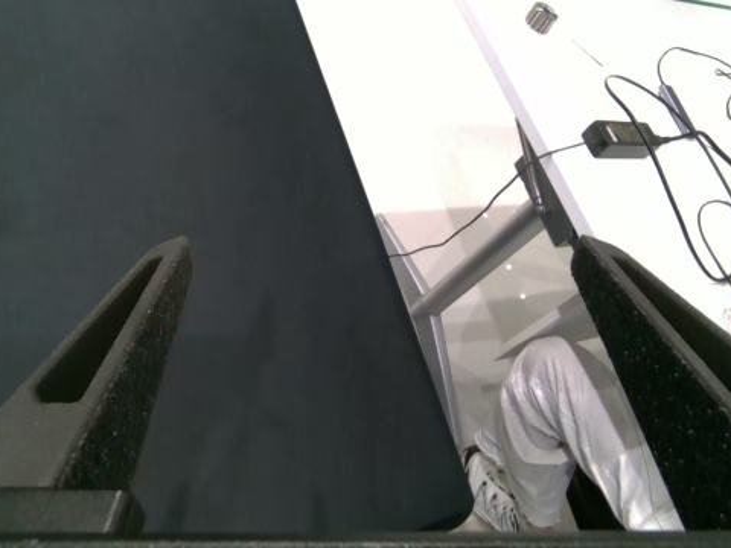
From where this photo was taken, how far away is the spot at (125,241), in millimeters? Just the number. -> 423
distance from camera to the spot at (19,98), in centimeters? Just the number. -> 44.5
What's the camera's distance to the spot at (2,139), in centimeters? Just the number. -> 42.2
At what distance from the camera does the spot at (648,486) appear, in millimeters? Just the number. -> 752
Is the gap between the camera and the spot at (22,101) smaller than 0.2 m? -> nope
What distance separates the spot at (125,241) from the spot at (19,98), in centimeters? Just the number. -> 18.1
